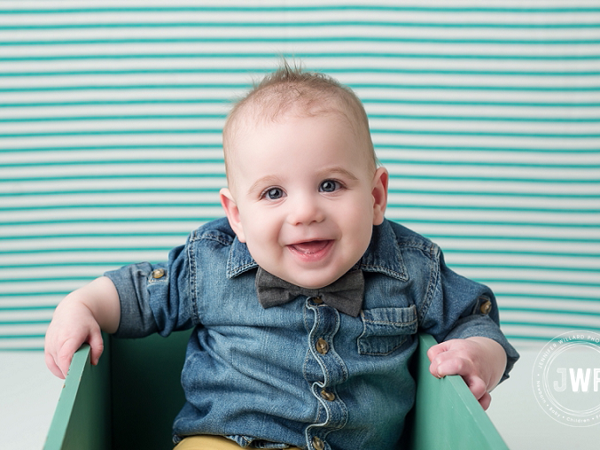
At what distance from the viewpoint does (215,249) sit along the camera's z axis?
0.90m

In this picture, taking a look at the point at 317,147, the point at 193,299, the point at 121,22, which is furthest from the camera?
the point at 121,22

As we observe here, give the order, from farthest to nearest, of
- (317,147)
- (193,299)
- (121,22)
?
(121,22)
(193,299)
(317,147)

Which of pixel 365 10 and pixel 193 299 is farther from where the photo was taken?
pixel 365 10

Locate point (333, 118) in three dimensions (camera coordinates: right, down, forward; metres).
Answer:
(0.04, -0.12, 0.76)

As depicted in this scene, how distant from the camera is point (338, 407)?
0.79 meters

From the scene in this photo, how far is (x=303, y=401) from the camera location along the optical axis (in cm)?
80

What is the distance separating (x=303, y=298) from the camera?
2.73 ft

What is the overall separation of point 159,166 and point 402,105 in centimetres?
62

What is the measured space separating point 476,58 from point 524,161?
0.28 metres

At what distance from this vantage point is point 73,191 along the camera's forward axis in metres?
1.67

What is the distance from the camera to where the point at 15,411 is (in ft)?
3.04

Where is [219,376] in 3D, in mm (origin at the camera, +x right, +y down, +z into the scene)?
(-99, 185, 835)

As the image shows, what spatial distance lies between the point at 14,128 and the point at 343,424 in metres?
1.21

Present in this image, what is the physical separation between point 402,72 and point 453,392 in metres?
1.12

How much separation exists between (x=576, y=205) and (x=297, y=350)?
46.6 inches

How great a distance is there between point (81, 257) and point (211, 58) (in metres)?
0.59

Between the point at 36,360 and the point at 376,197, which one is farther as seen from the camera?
the point at 36,360

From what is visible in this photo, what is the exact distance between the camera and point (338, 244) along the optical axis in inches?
30.0

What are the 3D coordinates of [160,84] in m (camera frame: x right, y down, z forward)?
(-0.33, -0.34, 1.64)

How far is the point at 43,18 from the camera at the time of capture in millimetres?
1587

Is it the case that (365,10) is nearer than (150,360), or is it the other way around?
(150,360)

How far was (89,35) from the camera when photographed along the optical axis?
1597mm
